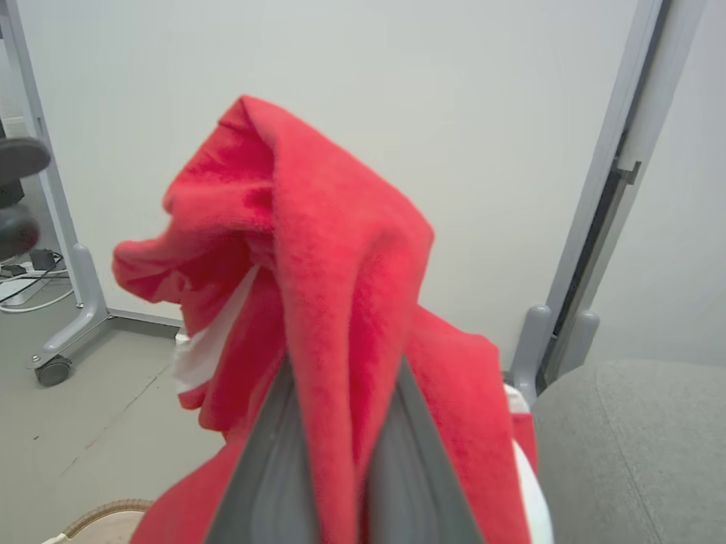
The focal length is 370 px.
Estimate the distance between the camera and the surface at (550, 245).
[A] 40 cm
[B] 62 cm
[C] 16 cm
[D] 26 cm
B
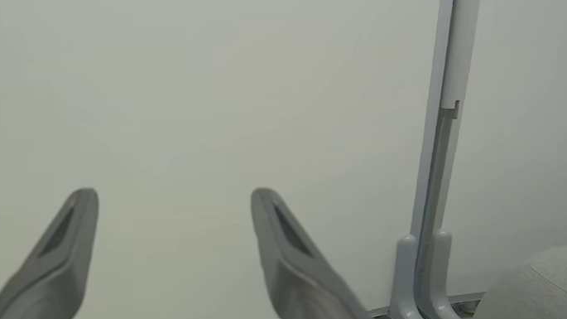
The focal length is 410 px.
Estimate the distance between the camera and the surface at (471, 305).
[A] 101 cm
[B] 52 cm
A
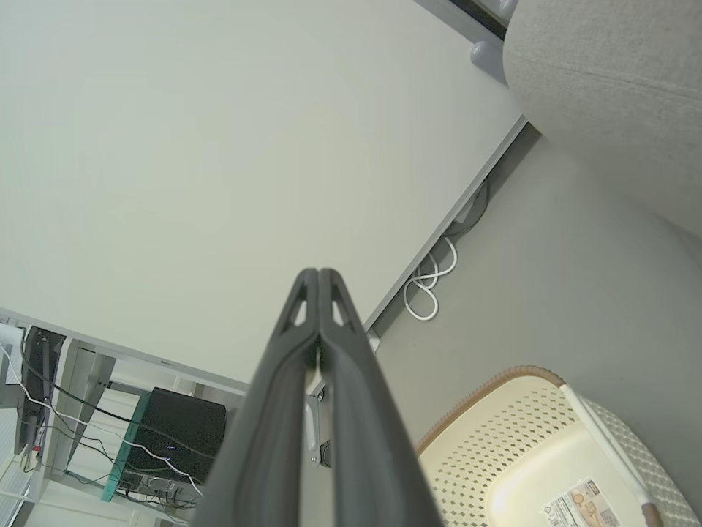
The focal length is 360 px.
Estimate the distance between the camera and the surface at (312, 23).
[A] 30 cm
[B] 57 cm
B
